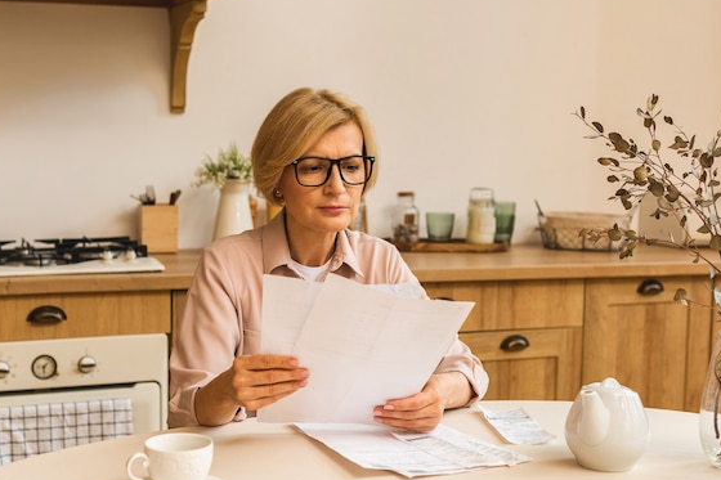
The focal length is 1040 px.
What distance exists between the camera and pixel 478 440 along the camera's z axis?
1583 millimetres

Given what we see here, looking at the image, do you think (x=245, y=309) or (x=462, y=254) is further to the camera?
(x=462, y=254)

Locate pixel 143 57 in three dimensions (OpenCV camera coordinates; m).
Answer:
(-0.65, -0.54, 3.11)

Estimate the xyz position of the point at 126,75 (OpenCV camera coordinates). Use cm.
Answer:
(-69, -49, 310)

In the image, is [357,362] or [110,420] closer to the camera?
[357,362]

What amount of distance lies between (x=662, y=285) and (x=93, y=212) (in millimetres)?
1716

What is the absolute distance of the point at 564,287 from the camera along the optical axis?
3.03m

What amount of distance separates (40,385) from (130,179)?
32.1 inches

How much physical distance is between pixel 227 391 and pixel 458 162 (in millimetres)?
2067

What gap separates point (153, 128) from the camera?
313 centimetres

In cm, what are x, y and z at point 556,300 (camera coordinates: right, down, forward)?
(57, 18, 302)

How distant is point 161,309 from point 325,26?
1152 mm

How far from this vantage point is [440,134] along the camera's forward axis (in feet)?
11.3

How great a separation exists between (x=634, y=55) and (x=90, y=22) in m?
1.85

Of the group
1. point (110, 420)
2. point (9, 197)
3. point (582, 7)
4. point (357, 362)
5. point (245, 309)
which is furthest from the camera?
point (582, 7)

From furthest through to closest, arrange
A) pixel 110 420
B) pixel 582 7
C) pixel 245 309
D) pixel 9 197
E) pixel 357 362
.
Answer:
pixel 582 7
pixel 9 197
pixel 110 420
pixel 245 309
pixel 357 362

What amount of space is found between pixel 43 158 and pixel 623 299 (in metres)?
1.75

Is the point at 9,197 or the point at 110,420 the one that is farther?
the point at 9,197

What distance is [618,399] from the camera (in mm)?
1441

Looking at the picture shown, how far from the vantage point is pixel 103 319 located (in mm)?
2580

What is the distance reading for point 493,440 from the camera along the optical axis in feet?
5.21

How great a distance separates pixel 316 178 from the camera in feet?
6.18

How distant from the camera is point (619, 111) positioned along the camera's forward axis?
12.0ft
